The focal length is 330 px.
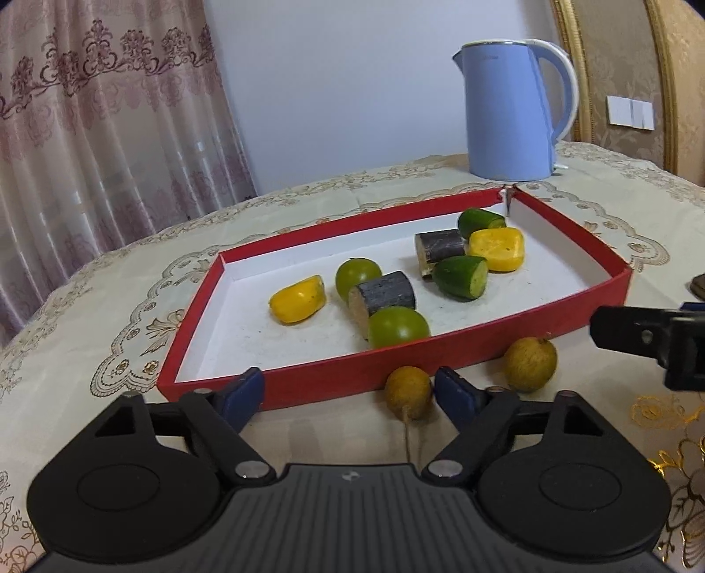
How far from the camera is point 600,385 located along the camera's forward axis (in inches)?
5.50

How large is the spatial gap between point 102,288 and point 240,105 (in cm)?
105.2

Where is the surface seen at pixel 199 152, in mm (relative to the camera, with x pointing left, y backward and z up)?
(587, -1108, 547)

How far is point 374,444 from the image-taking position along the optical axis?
152 mm

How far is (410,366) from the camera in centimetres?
16.8

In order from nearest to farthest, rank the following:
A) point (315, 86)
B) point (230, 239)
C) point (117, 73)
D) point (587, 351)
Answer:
point (587, 351) → point (230, 239) → point (117, 73) → point (315, 86)

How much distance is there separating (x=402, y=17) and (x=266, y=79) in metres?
0.576

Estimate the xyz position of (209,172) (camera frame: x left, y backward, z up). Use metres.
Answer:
(0.558, -1.166, 0.479)

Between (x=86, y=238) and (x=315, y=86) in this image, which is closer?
(x=86, y=238)

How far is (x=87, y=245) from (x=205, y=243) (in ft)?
1.923

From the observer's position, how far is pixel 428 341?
161mm

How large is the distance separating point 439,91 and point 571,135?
19.31 inches

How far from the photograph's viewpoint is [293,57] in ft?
3.307

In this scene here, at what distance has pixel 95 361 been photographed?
0.264 metres

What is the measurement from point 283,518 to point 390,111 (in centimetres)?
125.3

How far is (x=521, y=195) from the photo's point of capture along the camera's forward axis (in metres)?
0.299

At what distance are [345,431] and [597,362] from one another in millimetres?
154

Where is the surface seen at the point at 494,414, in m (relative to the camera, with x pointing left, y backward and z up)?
(-0.040, -0.081, -0.034)

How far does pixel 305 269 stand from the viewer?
0.319 metres

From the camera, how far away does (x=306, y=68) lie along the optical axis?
1.027 m

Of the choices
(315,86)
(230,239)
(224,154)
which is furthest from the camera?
(224,154)

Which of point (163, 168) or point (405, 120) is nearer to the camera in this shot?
point (163, 168)

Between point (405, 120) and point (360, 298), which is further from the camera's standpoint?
point (405, 120)
